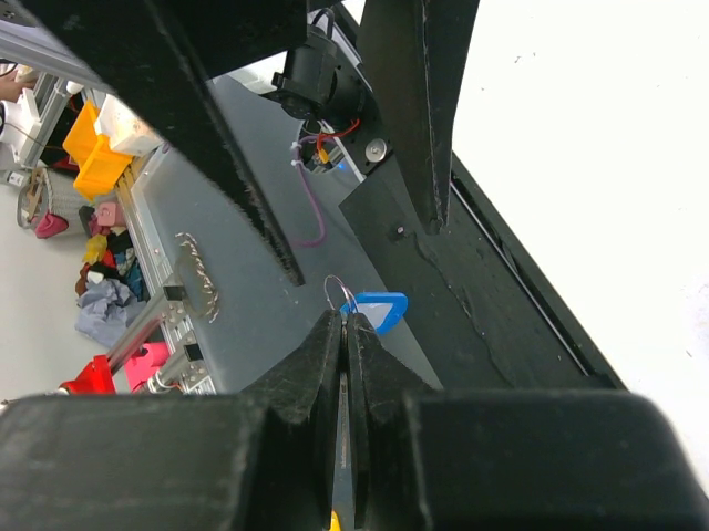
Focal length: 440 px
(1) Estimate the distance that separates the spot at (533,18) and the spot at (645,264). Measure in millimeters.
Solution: 271
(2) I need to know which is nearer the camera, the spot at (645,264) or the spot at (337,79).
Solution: spot at (645,264)
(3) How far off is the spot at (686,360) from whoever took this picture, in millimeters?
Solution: 359
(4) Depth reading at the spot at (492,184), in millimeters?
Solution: 464
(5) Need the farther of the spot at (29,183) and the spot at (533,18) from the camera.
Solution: spot at (29,183)
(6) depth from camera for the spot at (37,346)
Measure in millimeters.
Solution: 2193
